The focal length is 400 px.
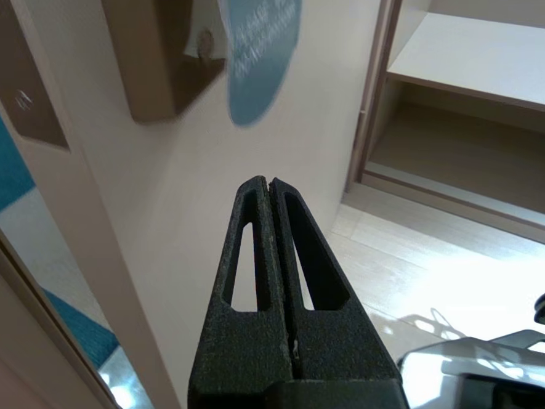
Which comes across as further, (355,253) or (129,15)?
(355,253)

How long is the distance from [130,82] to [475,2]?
1.57 metres

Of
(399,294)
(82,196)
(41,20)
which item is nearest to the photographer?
(41,20)

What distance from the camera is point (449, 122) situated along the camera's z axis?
157.1 cm

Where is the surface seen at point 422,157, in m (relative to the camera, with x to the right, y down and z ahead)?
(0.506, -0.160, 1.424)

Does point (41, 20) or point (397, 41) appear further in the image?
point (397, 41)

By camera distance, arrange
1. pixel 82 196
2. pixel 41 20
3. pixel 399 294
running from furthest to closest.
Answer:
pixel 399 294
pixel 82 196
pixel 41 20

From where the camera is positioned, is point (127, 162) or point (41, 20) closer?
point (41, 20)

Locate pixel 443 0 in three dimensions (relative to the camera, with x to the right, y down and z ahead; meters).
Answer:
(0.587, -0.707, 1.447)

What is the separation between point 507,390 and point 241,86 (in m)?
0.80

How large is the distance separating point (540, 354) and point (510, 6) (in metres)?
1.13

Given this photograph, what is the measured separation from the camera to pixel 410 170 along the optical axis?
1381 mm

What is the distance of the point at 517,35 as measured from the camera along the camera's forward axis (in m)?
1.34

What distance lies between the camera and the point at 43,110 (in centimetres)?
14.4

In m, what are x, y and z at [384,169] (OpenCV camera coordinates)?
(0.366, -0.119, 1.376)

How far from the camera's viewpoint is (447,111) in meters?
1.62

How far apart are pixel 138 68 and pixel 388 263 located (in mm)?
1124

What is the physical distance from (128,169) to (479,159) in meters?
1.47

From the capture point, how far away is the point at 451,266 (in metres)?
1.20

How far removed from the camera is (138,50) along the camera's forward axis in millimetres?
154

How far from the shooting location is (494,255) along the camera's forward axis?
1.23 m

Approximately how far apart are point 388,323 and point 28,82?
106.3 cm

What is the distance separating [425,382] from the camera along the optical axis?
73.0cm
